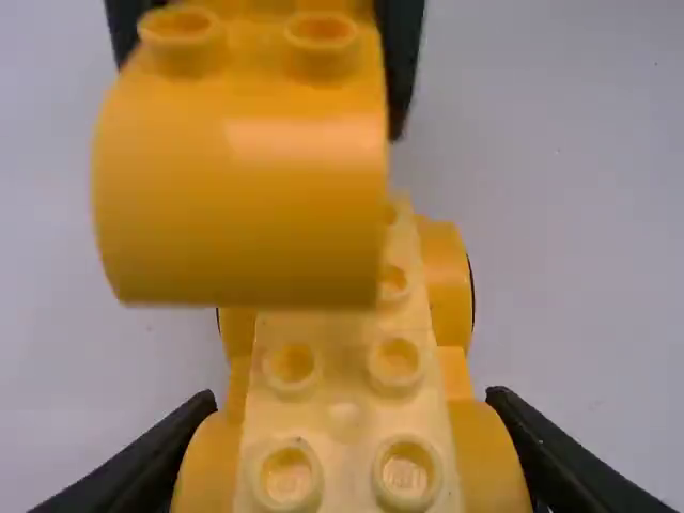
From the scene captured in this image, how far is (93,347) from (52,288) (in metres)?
0.03

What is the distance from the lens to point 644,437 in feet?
0.32

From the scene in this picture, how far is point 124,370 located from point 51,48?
9.36 inches

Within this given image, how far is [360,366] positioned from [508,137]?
5.37 inches

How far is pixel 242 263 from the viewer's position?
0.167ft

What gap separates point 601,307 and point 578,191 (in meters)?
0.05

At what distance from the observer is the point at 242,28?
0.06 metres

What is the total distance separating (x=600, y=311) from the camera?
0.12 metres

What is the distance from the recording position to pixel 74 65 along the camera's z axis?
23.3 centimetres

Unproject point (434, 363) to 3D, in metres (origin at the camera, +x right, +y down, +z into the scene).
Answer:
(0.015, 0.018, 0.073)

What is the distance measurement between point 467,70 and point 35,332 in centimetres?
20.9

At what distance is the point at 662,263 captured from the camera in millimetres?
128

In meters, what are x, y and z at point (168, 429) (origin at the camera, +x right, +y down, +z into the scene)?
(-0.031, 0.029, 0.070)

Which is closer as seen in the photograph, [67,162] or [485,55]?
[67,162]

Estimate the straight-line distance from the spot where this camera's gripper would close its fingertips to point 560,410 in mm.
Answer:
52

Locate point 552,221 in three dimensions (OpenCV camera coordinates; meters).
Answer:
(0.068, -0.013, 0.140)

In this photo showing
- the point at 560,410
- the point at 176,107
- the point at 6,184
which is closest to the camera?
the point at 176,107

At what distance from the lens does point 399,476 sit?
61mm

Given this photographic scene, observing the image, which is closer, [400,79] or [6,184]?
[400,79]

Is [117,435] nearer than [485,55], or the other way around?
[117,435]

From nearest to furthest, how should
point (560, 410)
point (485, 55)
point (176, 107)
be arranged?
1. point (176, 107)
2. point (560, 410)
3. point (485, 55)

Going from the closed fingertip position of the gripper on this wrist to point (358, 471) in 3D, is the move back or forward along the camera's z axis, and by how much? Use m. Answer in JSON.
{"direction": "back", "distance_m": 0.034}

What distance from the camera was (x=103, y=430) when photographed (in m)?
0.10

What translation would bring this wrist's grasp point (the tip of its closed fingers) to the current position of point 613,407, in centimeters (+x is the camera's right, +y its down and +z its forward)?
(6.4, 0.2, 0.7)

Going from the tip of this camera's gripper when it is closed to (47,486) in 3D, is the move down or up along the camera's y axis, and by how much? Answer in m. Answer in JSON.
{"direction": "down", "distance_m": 0.019}

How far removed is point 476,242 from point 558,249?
0.03 m

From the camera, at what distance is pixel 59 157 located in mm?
179
